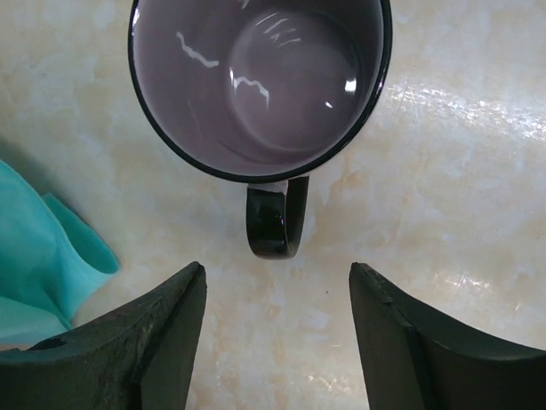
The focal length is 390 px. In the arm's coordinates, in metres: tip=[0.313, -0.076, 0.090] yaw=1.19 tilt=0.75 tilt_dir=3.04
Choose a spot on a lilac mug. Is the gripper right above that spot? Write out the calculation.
Lilac mug: pixel (260, 71)
Where the gripper would land: (285, 263)
Error right in the picture ≈ -0.030 m
Error up in the picture ≈ 0.087 m
Picture right, in the arm's axes = (cos(yaw), sin(yaw)) = (cos(1.19), sin(1.19)) = (0.372, 0.928)
Picture up, in the arm's axes = (-sin(yaw), cos(yaw)) = (-0.928, 0.372)
Move = error right × picture right + error up × picture up = -0.030 × (0.372, 0.928) + 0.087 × (-0.928, 0.372) = (-0.092, 0.005) m
Goal = tip + move = (0.313, -0.076) + (-0.092, 0.005) = (0.221, -0.071) m
Distance to move = √((-0.092)² + 0.005²) = 0.092 m
Lined up (within 0.02 m)? 0.092 ≥ 0.02, so no
